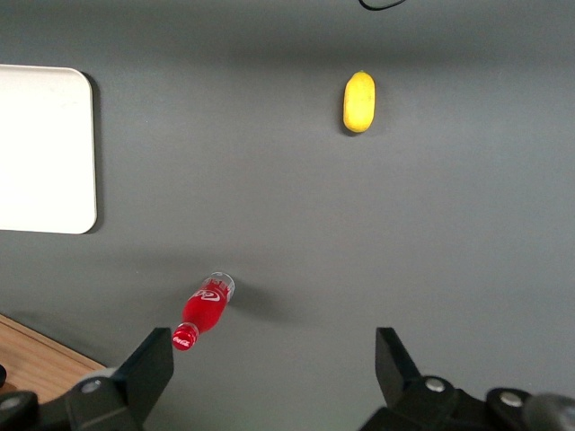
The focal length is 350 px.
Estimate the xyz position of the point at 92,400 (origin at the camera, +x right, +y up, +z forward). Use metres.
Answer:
(-0.053, -0.049, 0.091)

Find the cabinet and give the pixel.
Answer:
(36, 364)

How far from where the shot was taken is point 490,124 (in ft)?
1.826

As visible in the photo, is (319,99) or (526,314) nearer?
(319,99)

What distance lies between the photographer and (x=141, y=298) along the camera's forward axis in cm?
61.4

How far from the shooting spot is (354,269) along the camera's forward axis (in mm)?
599

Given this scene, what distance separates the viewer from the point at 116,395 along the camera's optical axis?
94mm

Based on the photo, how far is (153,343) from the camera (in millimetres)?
124

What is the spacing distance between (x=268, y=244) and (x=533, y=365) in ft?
1.734

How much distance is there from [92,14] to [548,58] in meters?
0.722

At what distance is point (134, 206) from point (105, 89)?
19.5 centimetres

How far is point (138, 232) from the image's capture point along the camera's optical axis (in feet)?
1.952

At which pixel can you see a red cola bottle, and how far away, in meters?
(205,310), 0.478 meters

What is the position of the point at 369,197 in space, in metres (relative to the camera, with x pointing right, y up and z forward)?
(0.130, 0.031, 0.578)

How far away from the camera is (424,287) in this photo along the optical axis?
1.974 feet

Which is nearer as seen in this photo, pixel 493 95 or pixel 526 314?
pixel 493 95

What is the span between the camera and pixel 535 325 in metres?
0.610

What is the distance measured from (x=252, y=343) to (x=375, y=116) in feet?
1.467
